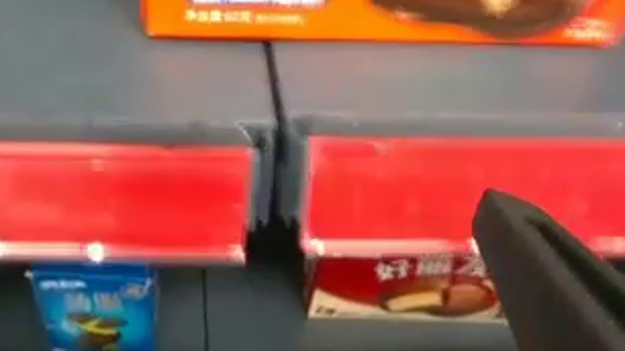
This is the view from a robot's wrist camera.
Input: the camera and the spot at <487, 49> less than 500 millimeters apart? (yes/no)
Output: Yes
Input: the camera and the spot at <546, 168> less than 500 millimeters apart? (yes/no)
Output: Yes
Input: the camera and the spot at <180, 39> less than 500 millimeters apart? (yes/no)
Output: Yes
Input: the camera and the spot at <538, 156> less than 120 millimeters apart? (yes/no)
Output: No
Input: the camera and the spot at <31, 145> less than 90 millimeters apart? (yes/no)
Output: No
